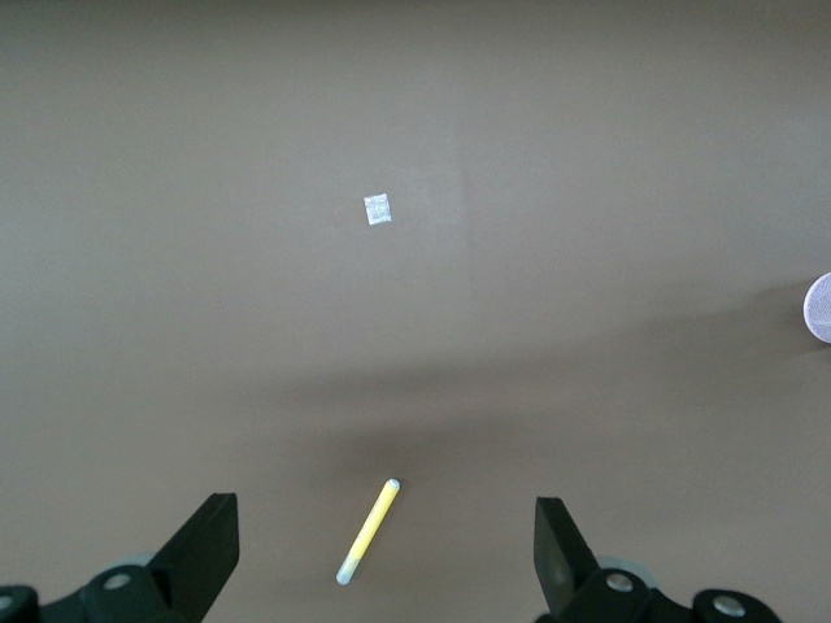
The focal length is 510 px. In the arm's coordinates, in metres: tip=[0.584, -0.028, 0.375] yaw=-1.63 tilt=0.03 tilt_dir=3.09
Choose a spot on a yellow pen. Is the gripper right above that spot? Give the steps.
Yellow pen: at (369, 530)
Going straight down, the gripper lands at: (410, 334)
Offset right in the image ≈ -0.051 m
Offset up in the image ≈ -0.218 m
Image right, in the arm's axes = (cos(yaw), sin(yaw)) = (cos(-1.63), sin(-1.63)) = (-0.059, -0.998)
Image up, in the arm's axes = (-sin(yaw), cos(yaw)) = (0.998, -0.059)
Move = offset right * image right + offset up * image up = -0.051 * (-0.059, -0.998) + (-0.218) * (0.998, -0.059) = (-0.215, 0.064) m
Goal = tip + move = (0.584, -0.028) + (-0.215, 0.064) = (0.369, 0.036) m
Distance to move = sqrt((-0.215)^2 + 0.064^2) = 0.224 m
Lined up (within 0.02 m)? 0.224 >= 0.02, so no
